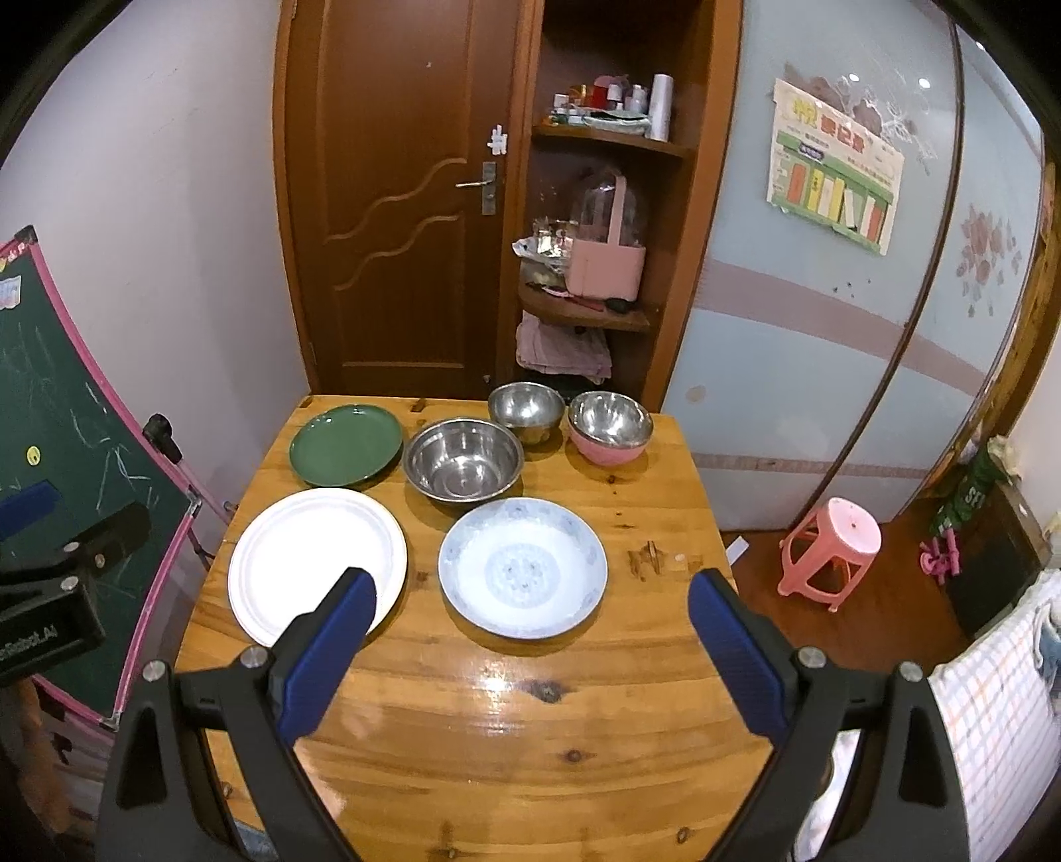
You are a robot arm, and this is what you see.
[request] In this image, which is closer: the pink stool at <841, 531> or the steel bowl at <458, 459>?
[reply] The steel bowl
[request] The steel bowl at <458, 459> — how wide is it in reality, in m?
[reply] Roughly 0.152 meters
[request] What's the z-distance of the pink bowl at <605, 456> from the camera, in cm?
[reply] Roughly 54.1 centimeters
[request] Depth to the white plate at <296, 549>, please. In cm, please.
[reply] Roughly 42.7 centimeters
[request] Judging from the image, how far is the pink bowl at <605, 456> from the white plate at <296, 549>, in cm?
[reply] Roughly 41.8 centimeters
